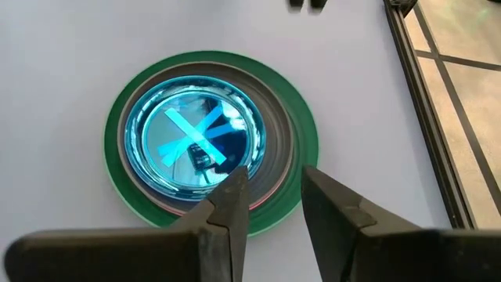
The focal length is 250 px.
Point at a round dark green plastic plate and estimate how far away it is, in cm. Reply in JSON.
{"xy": [275, 208], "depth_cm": 27.4}
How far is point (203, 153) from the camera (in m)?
0.30
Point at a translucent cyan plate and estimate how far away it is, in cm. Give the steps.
Pixel: (196, 135)
Edges: (131, 164), (255, 107)
Span in the image = √((255 − 131)² + (164 − 107)²) = 136 px
Actual span ≈ 16.4 cm
Depth = focal length × actual span ÷ span in the image = 250 × 16.4 ÷ 136 = 30.1 cm
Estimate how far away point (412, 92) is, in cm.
44.5
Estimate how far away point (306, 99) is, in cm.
40.1
